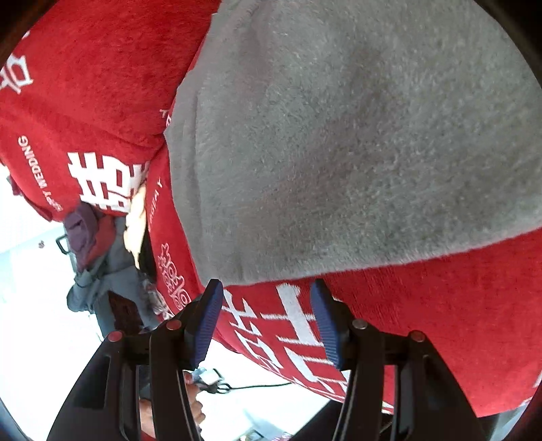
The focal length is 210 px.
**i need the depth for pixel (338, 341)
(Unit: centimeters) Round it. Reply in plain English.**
I'd say 7cm.

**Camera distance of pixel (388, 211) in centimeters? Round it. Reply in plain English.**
8cm, roughly.

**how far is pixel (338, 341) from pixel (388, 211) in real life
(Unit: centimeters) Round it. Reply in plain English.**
My estimate is 6cm.

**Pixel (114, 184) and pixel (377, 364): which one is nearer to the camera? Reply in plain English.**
Pixel (377, 364), I think.

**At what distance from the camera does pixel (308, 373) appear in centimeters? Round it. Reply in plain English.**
18cm or so.

